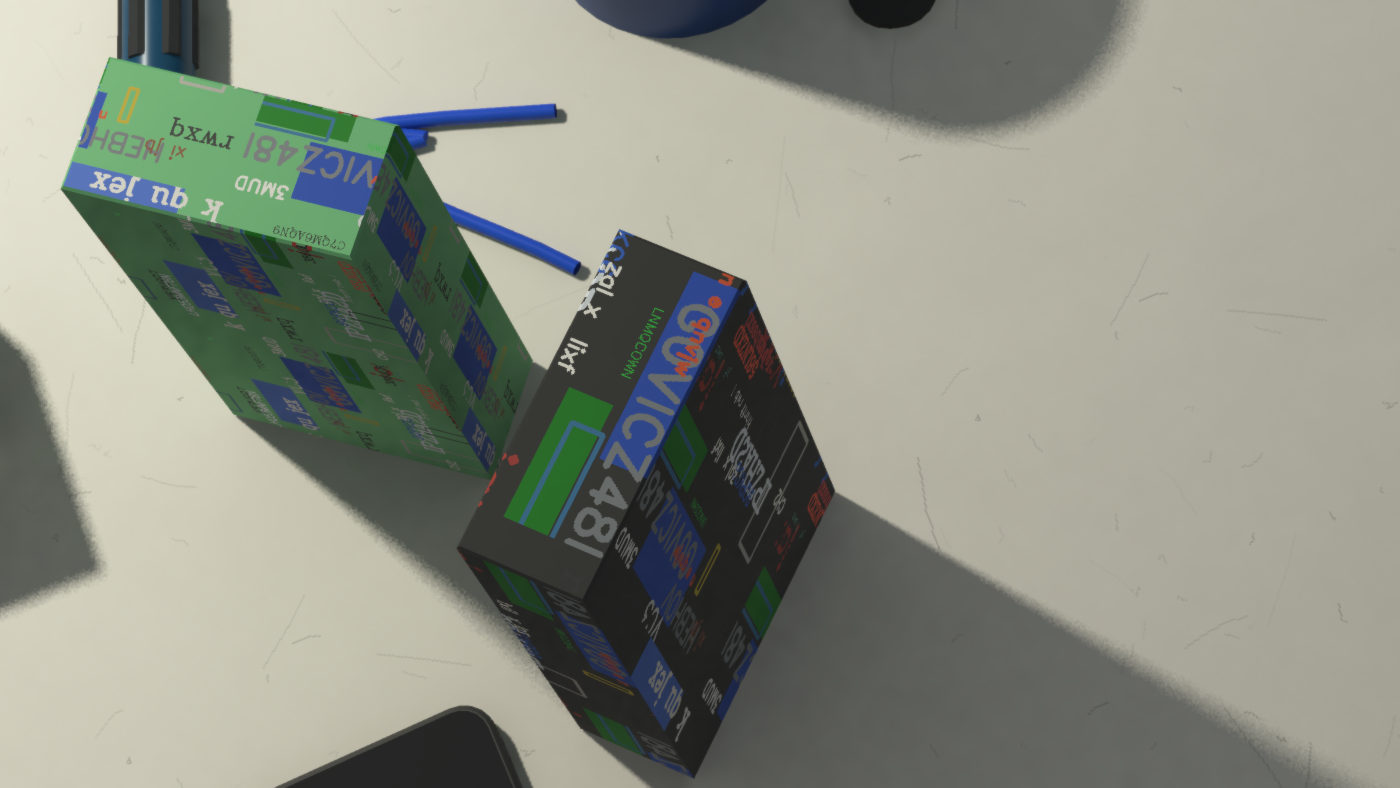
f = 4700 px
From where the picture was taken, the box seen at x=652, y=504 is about 4 feet away.
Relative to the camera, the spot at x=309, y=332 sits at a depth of 4 feet.
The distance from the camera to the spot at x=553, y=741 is 4 feet.
